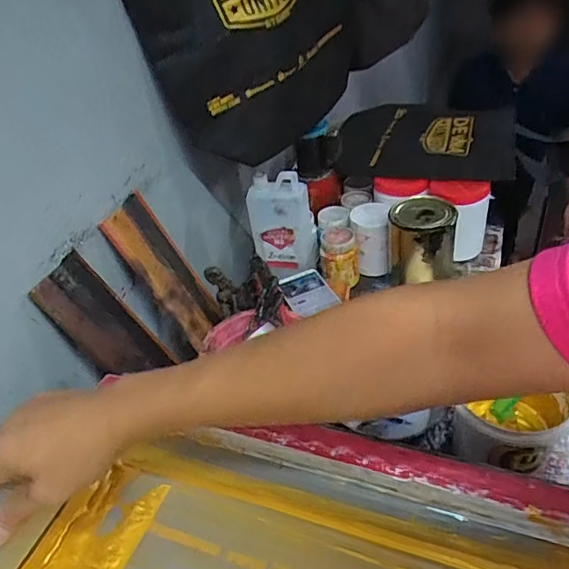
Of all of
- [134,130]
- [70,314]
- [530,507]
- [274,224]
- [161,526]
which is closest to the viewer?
[530,507]

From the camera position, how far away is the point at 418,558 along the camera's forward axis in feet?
1.324

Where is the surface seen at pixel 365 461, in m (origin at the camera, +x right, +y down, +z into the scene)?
(0.071, 0.154, 0.442)

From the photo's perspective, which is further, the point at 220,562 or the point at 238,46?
the point at 238,46

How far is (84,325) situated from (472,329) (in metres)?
0.484

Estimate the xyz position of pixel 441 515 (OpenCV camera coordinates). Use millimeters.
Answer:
(132, 194, 427)

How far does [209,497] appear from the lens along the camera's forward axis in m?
0.462

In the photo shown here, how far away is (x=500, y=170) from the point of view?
104.3 cm

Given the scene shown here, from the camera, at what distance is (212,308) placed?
2.681ft

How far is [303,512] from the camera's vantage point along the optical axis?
442 mm

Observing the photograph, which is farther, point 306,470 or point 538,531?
point 306,470

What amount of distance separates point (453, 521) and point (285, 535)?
5.53 inches

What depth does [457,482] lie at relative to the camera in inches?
16.48

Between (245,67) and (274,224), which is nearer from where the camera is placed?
(245,67)

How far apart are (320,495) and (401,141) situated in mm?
793

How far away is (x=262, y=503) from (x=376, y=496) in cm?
10.1

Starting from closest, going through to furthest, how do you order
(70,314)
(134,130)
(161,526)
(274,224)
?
(161,526) < (70,314) < (134,130) < (274,224)

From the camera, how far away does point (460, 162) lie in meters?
1.005

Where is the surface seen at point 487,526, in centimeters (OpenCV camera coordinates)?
(16.7, 19.9, 41.7)

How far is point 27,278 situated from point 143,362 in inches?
6.85

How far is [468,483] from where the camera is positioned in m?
0.416

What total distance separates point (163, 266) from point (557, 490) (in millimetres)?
553

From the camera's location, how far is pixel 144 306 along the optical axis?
2.547 feet
